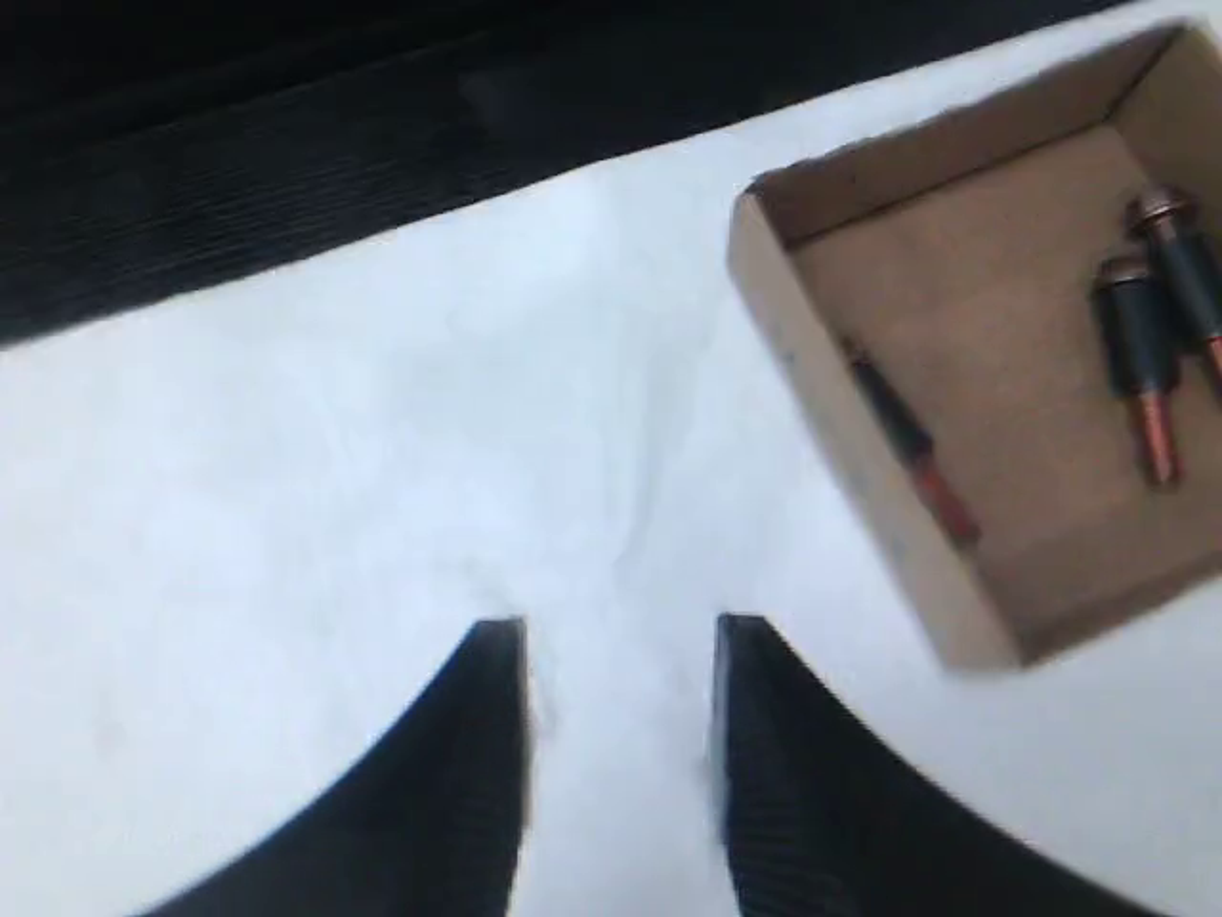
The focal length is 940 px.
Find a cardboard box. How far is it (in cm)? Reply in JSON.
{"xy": [948, 239], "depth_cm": 33.5}
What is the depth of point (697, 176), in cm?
35.0
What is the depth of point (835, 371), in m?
0.29
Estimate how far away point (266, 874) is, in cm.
6.6
